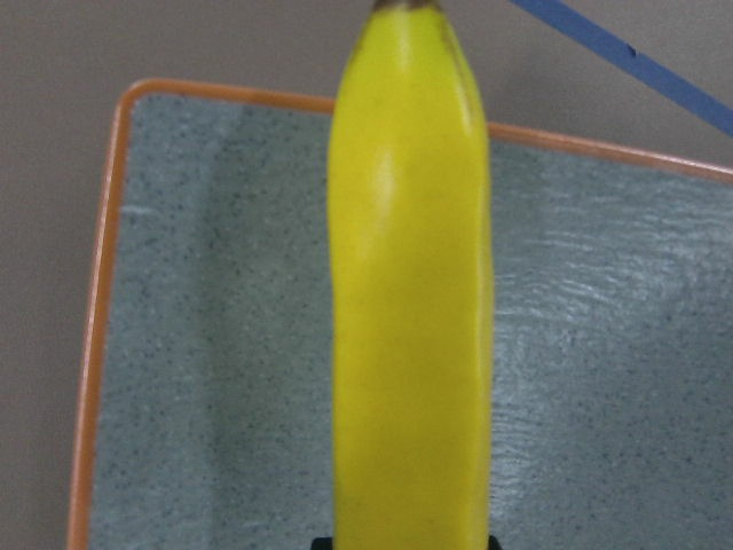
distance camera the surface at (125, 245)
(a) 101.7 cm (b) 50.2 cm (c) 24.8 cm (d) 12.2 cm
(d)
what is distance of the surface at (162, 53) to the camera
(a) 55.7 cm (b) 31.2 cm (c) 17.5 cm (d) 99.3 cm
(c)
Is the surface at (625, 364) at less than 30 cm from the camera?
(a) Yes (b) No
(a)
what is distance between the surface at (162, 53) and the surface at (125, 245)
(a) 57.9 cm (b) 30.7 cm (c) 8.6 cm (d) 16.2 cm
(c)
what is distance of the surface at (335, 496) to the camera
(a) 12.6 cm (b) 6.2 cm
(a)
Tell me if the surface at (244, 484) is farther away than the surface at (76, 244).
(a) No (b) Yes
(a)
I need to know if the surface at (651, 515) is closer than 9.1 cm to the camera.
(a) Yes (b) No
(b)
